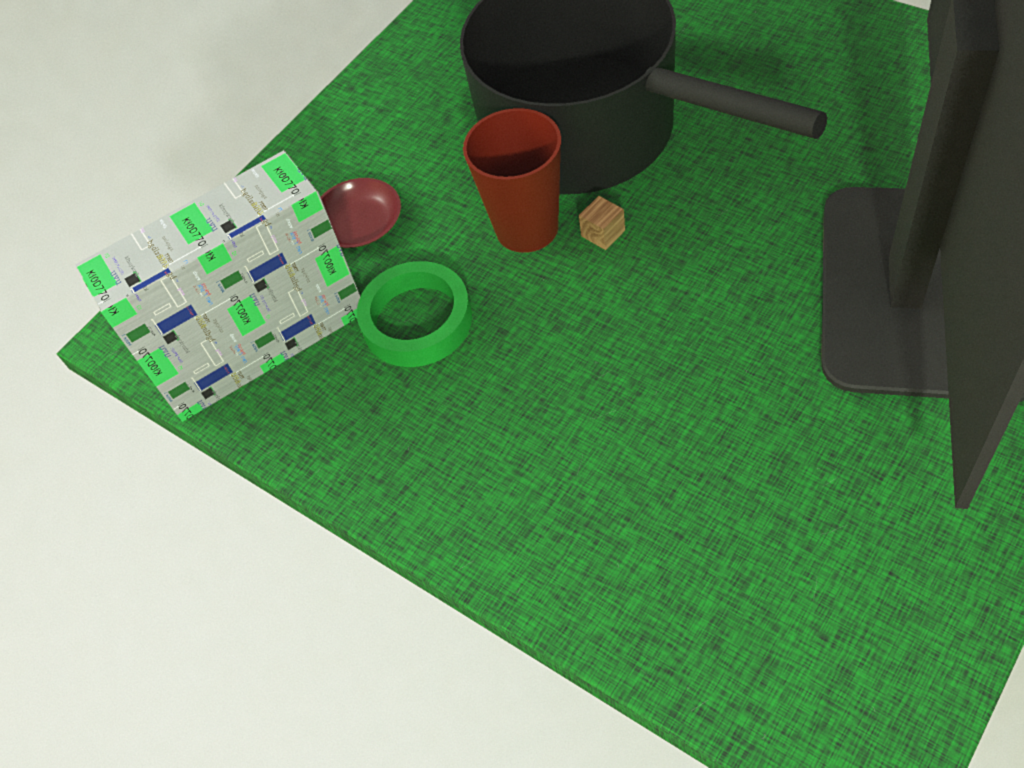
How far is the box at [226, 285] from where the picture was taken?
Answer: 88 centimeters
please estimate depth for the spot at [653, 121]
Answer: 101 centimeters
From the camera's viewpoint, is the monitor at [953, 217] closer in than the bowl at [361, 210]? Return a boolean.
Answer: True
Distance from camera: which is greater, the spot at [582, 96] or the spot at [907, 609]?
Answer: The spot at [582, 96]
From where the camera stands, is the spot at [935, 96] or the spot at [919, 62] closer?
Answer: The spot at [935, 96]
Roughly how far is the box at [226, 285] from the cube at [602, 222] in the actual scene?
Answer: 34 centimeters
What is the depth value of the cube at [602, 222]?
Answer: 98 centimeters
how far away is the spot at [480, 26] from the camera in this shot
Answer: 105 centimeters
